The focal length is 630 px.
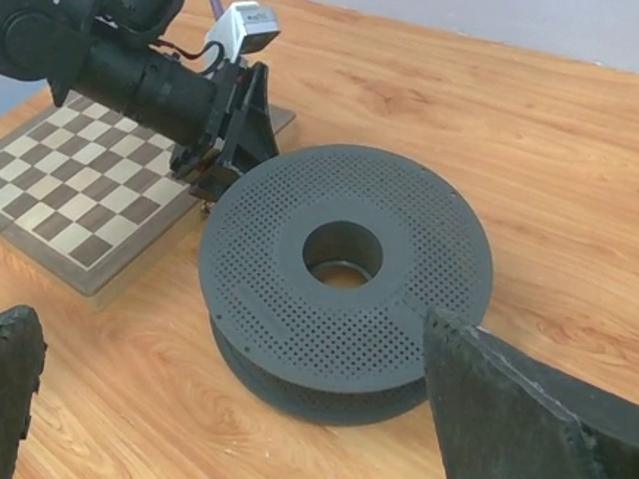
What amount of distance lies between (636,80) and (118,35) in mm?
522

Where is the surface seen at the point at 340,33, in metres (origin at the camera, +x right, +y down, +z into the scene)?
(0.024, -0.264, 0.816)

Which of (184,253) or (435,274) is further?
(184,253)

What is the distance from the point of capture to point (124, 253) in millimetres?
542

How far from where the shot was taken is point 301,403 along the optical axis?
16.67 inches

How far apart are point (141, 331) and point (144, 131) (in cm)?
25.2

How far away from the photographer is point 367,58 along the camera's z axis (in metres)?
0.767

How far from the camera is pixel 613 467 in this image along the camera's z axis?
7.1 centimetres

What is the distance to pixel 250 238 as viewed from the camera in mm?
435

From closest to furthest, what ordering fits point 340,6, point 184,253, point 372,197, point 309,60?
point 372,197, point 184,253, point 309,60, point 340,6

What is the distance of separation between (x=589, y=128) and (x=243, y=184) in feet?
1.197

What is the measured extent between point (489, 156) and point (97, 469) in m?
0.441

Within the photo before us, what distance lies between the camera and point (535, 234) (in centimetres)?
54.5

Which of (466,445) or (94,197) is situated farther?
(94,197)

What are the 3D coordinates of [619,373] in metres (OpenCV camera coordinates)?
(0.202, 0.092, 0.450)

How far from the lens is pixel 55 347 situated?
50.8cm

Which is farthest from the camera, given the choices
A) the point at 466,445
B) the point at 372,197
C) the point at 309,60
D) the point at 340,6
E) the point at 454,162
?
the point at 340,6

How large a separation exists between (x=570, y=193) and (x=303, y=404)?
313 millimetres

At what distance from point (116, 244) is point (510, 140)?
0.386 metres

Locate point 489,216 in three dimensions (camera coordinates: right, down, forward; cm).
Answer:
(14.5, -2.0, 56.5)

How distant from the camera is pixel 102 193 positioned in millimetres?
603

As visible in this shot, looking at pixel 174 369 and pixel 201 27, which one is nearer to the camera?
pixel 174 369

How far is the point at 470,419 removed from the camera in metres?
0.116
